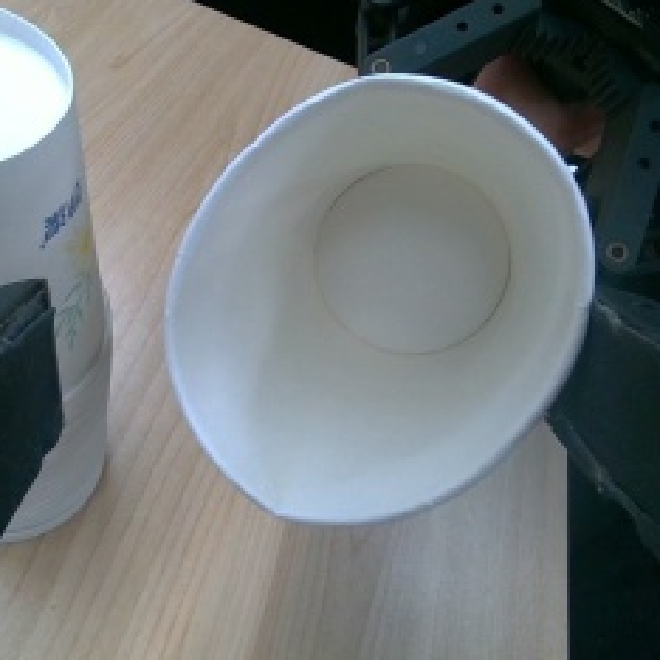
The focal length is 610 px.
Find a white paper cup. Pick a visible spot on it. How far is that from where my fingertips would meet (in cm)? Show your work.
Where the fingertips would meet: pixel (322, 332), depth ≈ 11.2 cm
White paper cup: pixel (382, 286), depth ≈ 12.4 cm
Ahead = object depth - fingertip depth = 12.4 - 11.2 = 1.2 cm
Right of the fingertips ≈ 1.3 cm
Down from the fingertips ≈ -0.9 cm
Total distance = √(ahead² + right² + down²) = √(1.2² + 1.3² + (-0.9)²) = 2.0 cm
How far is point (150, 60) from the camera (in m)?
0.42
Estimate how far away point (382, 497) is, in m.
0.11
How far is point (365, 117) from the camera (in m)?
0.10
